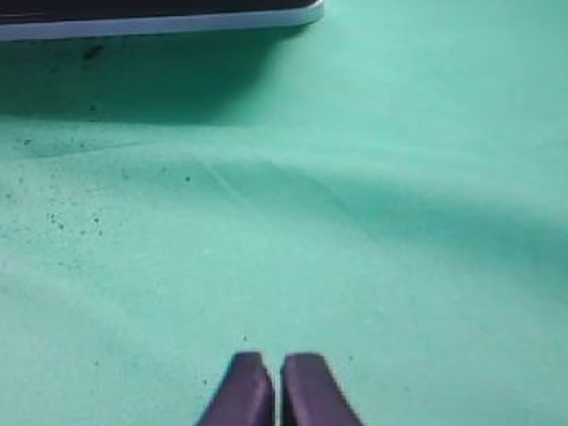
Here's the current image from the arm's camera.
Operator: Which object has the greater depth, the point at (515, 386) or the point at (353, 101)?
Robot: the point at (353, 101)
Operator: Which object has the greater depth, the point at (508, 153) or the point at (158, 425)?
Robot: the point at (508, 153)
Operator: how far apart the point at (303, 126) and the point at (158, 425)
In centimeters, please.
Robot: 17.3cm
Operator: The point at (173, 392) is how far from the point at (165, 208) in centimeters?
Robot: 9.6cm
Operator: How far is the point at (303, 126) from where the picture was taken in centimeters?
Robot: 38.2cm
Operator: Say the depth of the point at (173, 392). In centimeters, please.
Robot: 26.5cm
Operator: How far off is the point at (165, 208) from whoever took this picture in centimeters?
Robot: 33.8cm
